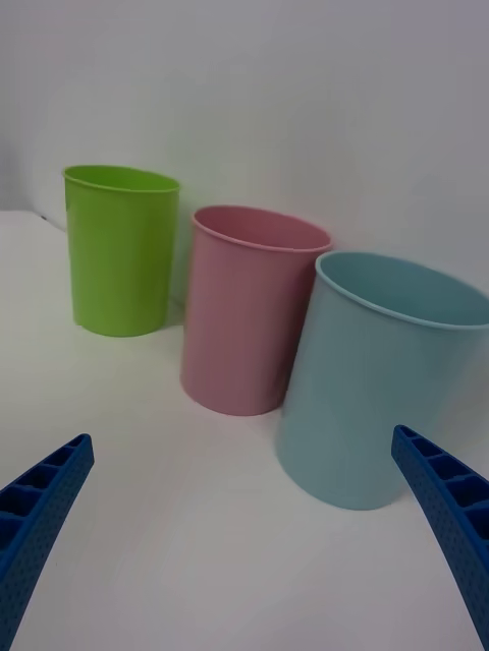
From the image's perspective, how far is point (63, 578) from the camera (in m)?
0.30

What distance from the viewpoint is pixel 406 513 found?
0.41m

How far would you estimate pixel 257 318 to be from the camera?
42.7 cm

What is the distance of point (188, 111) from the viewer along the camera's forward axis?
594 millimetres

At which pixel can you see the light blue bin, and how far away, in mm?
(376,387), 329 mm

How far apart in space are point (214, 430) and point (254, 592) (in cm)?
18.1

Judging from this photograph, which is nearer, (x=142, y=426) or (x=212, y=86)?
(x=142, y=426)

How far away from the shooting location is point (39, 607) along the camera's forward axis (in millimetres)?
281

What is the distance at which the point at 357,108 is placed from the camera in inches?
17.15

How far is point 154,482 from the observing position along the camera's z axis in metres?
0.39

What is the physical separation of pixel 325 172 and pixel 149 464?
38.7 centimetres

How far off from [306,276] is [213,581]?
0.29 m

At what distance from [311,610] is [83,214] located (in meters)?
0.50

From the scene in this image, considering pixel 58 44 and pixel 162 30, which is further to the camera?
pixel 58 44

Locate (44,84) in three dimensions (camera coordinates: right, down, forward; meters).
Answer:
(-0.421, -0.525, 0.850)

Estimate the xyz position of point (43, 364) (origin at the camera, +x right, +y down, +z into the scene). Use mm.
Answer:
(-255, 47, 515)

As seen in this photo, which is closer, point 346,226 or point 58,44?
point 346,226

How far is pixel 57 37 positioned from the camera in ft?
2.52
